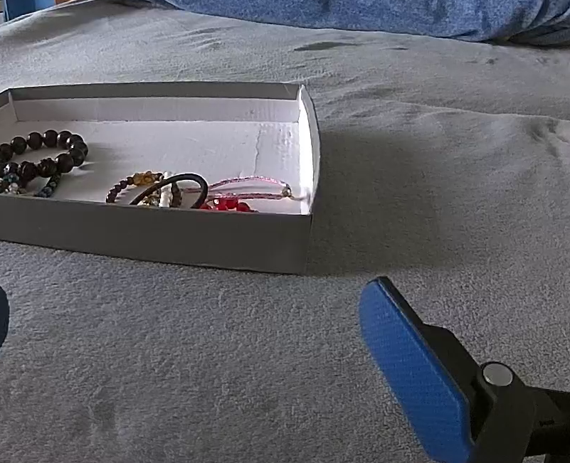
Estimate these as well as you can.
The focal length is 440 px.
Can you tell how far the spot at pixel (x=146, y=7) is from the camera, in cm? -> Depth: 94.0 centimeters.
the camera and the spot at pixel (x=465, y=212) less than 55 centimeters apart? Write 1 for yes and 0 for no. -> 1
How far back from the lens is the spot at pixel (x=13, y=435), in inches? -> Estimated at 5.2 inches.
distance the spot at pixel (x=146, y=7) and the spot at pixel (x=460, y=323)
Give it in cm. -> The distance is about 103.7 centimeters.
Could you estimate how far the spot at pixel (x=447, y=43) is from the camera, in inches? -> Its depth is about 28.7 inches.
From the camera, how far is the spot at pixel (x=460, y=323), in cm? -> That's 20.1 centimeters.
